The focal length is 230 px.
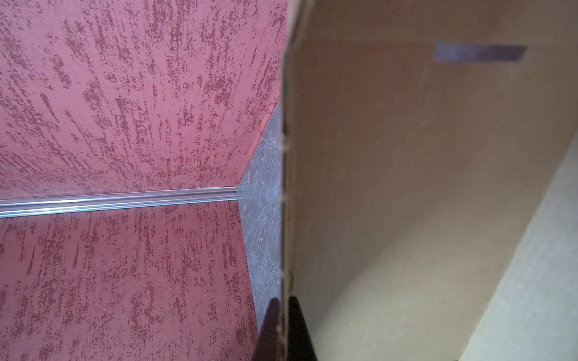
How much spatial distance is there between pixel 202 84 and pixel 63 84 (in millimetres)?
204

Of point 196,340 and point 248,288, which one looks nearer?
point 196,340

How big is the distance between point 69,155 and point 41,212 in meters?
0.263

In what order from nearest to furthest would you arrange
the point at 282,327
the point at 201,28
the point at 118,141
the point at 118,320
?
the point at 282,327 < the point at 201,28 < the point at 118,141 < the point at 118,320

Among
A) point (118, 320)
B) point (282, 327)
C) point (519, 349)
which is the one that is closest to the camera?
point (282, 327)

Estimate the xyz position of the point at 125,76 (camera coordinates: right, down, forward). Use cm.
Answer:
(-26.2, -15.6, 35.4)

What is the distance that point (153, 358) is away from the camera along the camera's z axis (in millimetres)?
559

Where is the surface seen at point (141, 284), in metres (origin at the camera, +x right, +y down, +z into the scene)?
(-0.410, 0.269, 0.614)

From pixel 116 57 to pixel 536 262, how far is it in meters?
0.498

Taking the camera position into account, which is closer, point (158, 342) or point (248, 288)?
point (158, 342)

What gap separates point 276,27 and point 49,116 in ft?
1.357

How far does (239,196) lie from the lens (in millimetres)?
746

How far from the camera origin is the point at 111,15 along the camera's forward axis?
10.97 inches

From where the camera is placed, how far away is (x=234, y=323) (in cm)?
66.3

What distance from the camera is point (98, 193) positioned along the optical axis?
630 millimetres

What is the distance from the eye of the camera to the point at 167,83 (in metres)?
0.386

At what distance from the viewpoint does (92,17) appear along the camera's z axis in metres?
0.275

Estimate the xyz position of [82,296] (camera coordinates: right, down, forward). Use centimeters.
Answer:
(-52.5, 27.6, 55.4)

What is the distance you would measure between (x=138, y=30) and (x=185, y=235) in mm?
557

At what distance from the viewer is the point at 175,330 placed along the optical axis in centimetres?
60.0

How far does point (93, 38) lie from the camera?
0.967 ft

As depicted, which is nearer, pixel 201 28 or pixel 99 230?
pixel 201 28

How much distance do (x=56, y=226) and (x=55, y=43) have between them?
528 mm
